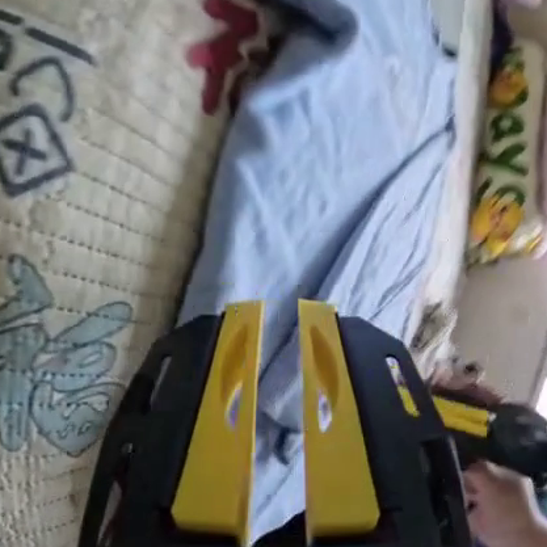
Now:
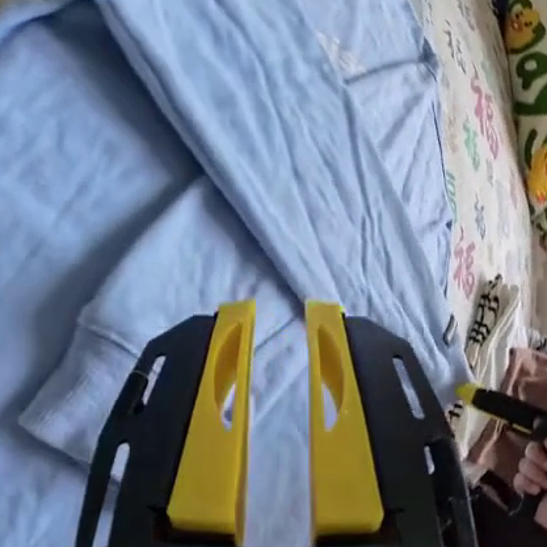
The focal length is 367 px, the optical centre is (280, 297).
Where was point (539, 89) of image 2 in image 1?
[506, 147]
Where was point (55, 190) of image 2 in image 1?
[296, 236]
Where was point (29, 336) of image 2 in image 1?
[264, 342]
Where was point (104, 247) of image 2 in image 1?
[306, 279]
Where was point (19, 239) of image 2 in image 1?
[275, 271]
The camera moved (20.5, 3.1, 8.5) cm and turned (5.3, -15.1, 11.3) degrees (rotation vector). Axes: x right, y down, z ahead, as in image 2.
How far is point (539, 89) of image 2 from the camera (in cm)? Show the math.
Match in image 1: (506, 147)
Lens distortion: too large to triangulate
Depth by eye ~ 107.5 cm
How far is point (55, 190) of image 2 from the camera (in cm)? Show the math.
Match in image 1: (296, 236)
Lens distortion: too large to triangulate
Depth by eye ~ 18.2 cm
